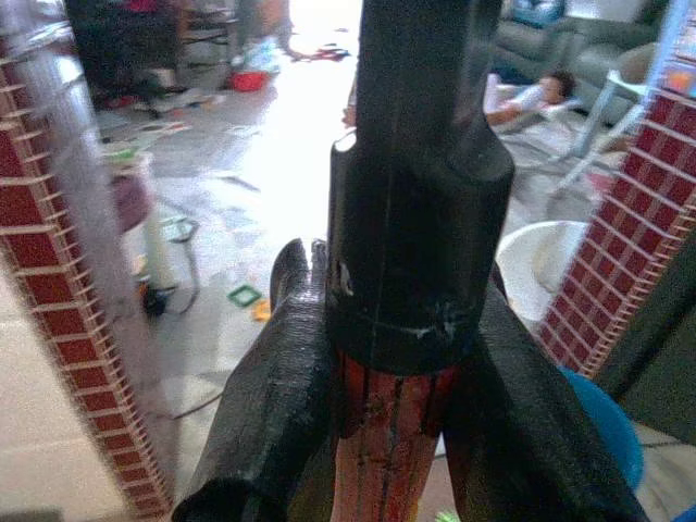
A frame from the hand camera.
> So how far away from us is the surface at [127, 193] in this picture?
762 mm
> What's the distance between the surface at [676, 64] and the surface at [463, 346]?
857 mm
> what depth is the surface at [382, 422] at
67 mm
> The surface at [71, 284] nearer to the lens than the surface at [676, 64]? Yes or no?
Yes
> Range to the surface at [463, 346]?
61 mm
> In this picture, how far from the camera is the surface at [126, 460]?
682 mm
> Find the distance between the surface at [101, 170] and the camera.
524 mm
